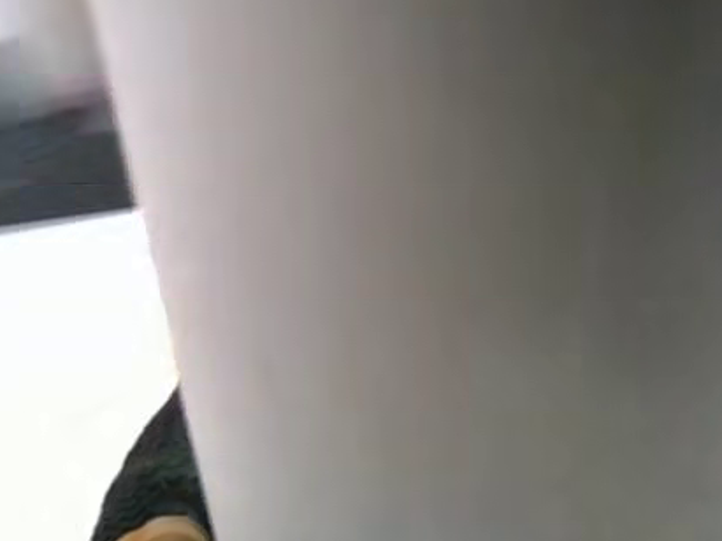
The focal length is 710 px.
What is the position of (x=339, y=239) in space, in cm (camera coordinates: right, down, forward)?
(-0.1, -0.2, 4.4)

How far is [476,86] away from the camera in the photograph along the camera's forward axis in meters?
0.039

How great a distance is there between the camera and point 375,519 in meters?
0.055

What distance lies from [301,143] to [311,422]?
21 millimetres

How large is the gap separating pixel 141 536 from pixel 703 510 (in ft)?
0.153

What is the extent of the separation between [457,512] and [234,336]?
0.021m

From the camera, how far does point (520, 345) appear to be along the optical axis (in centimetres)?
4.6

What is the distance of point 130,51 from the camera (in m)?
0.047

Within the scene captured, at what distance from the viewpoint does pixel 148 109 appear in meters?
0.048

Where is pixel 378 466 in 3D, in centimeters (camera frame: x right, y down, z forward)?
(0.1, 1.4, 5.2)

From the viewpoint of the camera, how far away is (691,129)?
0.040m

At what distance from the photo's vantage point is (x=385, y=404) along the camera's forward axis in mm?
50

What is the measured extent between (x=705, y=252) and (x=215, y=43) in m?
0.032

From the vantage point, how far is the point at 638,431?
1.94 inches

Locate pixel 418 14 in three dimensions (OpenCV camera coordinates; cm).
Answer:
(0.3, -1.4, 3.8)

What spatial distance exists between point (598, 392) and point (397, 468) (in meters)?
0.015

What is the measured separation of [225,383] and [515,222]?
0.087 ft

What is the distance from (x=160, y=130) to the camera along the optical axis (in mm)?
48
